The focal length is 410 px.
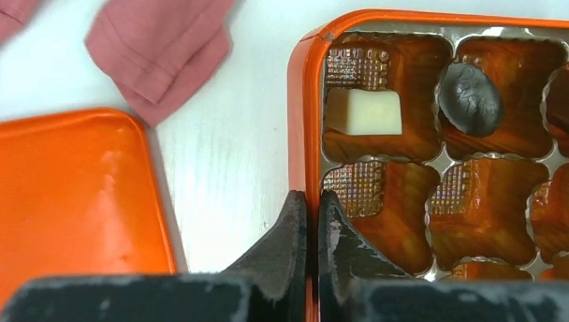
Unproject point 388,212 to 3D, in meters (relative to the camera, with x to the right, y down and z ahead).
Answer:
(0.045, 0.022, 0.172)

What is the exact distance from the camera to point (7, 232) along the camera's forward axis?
0.799ft

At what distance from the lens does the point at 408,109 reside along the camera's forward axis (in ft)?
0.53

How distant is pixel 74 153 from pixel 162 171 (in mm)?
50

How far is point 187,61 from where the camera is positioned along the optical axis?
240 mm

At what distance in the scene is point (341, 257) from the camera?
0.09 meters

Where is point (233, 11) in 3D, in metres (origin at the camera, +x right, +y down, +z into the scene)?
(-0.031, -0.091, 0.248)

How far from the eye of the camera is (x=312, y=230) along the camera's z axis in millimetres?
115

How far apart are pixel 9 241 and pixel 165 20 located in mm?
154

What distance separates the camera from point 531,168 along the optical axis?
0.17 meters

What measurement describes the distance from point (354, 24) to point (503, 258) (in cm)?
12.3

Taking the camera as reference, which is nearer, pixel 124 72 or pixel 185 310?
pixel 185 310

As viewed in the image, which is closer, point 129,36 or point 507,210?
point 507,210

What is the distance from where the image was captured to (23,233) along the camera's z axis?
24.4 cm

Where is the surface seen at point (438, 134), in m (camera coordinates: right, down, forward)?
(0.063, -0.011, 0.161)

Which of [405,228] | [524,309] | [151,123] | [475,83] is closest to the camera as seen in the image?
[524,309]

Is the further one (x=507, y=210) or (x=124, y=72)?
(x=124, y=72)

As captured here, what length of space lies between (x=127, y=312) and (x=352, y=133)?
134 millimetres

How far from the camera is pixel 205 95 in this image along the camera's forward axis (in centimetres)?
24.8

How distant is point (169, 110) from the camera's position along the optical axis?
245 millimetres

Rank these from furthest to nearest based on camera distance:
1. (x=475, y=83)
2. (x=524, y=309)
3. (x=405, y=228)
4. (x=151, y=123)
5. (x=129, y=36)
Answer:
1. (x=151, y=123)
2. (x=129, y=36)
3. (x=405, y=228)
4. (x=475, y=83)
5. (x=524, y=309)

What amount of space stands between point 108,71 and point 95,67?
0.093 feet

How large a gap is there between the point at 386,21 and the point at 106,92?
0.603 feet
